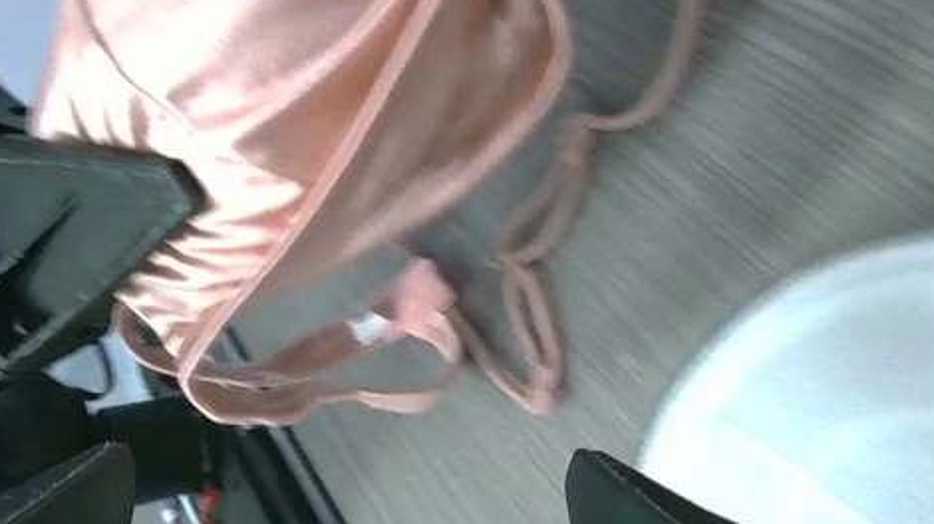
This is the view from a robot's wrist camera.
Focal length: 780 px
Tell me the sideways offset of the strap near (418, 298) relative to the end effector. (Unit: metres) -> right: 0.024
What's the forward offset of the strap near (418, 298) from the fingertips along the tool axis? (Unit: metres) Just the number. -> 0.125
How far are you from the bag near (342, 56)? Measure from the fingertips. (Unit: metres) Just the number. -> 0.080
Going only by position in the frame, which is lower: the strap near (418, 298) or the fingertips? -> the fingertips
